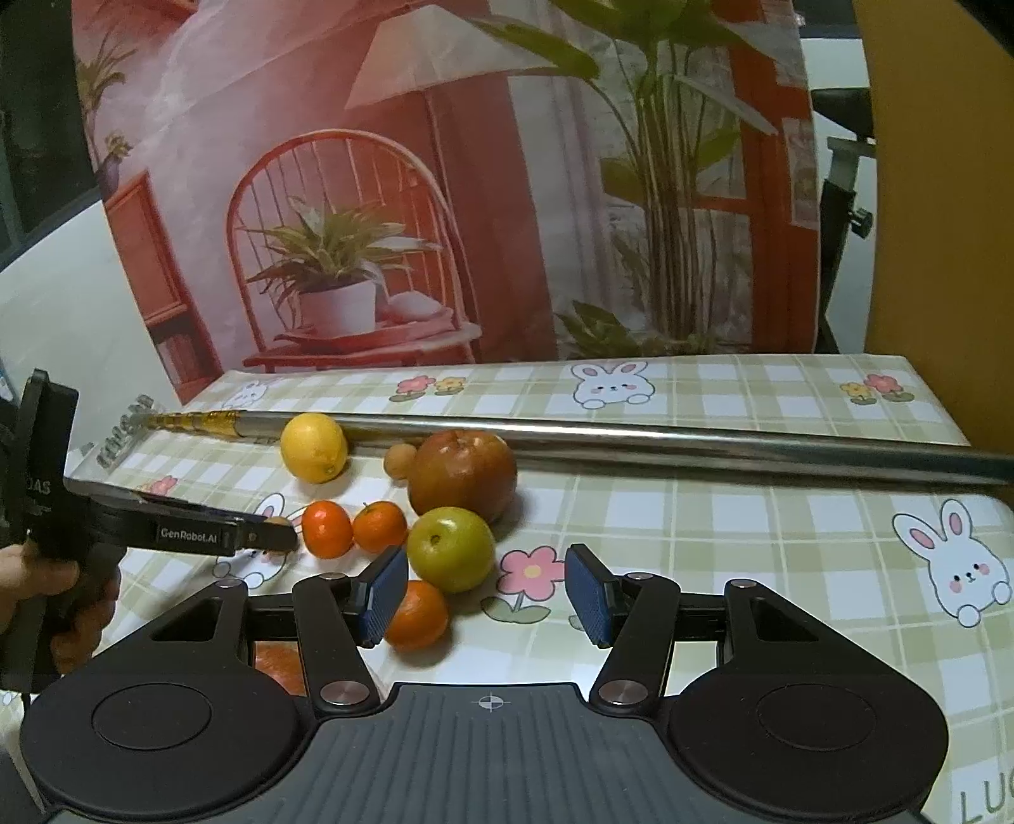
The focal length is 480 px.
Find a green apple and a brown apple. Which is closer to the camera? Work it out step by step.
Green apple: pixel (449, 547), depth ≈ 23.8 cm
Brown apple: pixel (459, 468), depth ≈ 27.2 cm
Comparison: 23.8 < 27.2
Closer: green apple
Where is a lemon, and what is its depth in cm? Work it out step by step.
Position in the image: (315, 447)
Edge pixels: (313, 412), (313, 483)
Size in the image = 483 - 412 = 71 px
Actual size ≈ 5.5 cm
Distance = focal length · actual size / size in the image = 480 · 5.5 / 71 = 37.2 cm
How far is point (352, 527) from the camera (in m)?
0.293
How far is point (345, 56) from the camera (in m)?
0.457
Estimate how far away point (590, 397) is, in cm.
39.8
